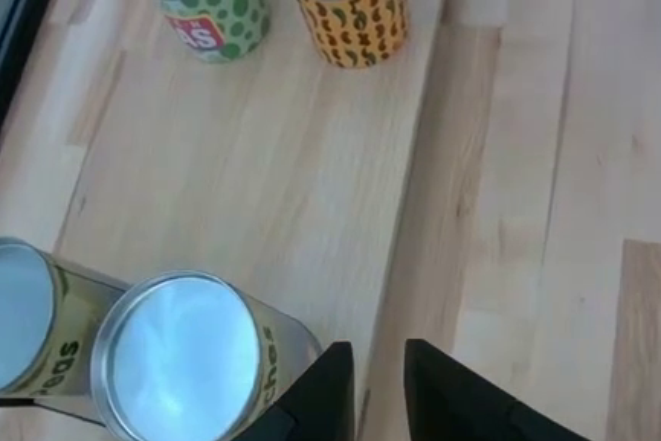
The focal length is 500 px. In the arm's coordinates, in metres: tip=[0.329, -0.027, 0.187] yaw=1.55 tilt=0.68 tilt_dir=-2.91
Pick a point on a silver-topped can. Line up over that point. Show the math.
Silver-topped can: at (16, 304)
Spot straight below the gripper: (416, 406)
Gap right in the image: about -0.157 m
Gap up in the image: about 0.036 m
Image right, in the arm's axes = (cos(yaw), sin(yaw)) = (cos(1.55), sin(1.55)) = (0.021, 1.000)
Image up, in the arm's axes = (-sin(yaw), cos(yaw)) = (-1.000, 0.021)
Move = gap right * image right + gap up * image up = -0.157 * (0.021, 1.000) + 0.036 * (-1.000, 0.021) = (-0.039, -0.156) m
Target = tip + move = (0.329, -0.027) + (-0.039, -0.156) = (0.290, -0.183) m
Length of the move = sqrt((-0.039)^2 + (-0.156)^2) = 0.161 m
Lined up before the move (within 0.02 m)? 0.161 >= 0.02, so no
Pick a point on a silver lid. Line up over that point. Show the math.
Silver lid: at (176, 350)
Spot straight below the gripper: (416, 406)
Gap right in the image: about -0.081 m
Gap up in the image: about 0.014 m
Image right, in the arm's axes = (cos(yaw), sin(yaw)) = (cos(1.55), sin(1.55)) = (0.021, 1.000)
Image up, in the arm's axes = (-sin(yaw), cos(yaw)) = (-1.000, 0.021)
Move = gap right * image right + gap up * image up = -0.081 * (0.021, 1.000) + 0.014 * (-1.000, 0.021) = (-0.016, -0.081) m
Target = tip + move = (0.329, -0.027) + (-0.016, -0.081) = (0.313, -0.108) m
Length of the move = sqrt((-0.016)^2 + (-0.081)^2) = 0.083 m
Lined up before the move (within 0.02 m)? 0.083 >= 0.02, so no
